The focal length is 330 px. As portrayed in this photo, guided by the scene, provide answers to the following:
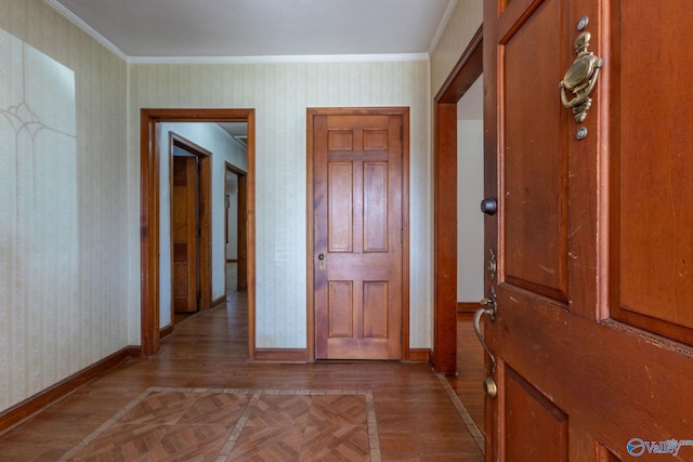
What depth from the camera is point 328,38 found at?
253cm

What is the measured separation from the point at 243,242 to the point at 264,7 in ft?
15.2

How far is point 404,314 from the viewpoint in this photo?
280cm

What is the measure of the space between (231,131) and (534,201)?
4.84 meters

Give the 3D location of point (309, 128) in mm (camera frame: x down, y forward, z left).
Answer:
(-883, 2791, 321)

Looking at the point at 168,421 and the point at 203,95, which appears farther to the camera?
the point at 203,95

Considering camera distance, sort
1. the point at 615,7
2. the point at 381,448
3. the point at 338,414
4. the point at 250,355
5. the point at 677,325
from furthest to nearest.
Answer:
the point at 250,355 → the point at 338,414 → the point at 381,448 → the point at 615,7 → the point at 677,325

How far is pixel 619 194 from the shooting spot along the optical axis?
20.7 inches

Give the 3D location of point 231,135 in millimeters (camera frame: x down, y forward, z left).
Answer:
(-1488, 5078, 1800)

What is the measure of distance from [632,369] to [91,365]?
317 centimetres

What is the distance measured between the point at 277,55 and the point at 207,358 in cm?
271

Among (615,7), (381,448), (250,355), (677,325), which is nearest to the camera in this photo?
(677,325)

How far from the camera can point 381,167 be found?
279 centimetres

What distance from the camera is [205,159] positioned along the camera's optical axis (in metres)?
4.42

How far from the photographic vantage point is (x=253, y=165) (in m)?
2.80

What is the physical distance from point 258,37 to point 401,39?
1.11m

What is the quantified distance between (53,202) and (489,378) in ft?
8.81

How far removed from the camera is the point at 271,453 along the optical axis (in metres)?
1.67

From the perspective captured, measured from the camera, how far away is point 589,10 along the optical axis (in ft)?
1.88

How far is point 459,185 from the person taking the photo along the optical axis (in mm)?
4281

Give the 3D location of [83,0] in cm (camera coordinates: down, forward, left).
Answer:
(-151, 213, 172)

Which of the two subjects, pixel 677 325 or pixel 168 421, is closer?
pixel 677 325

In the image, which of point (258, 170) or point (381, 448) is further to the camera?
point (258, 170)
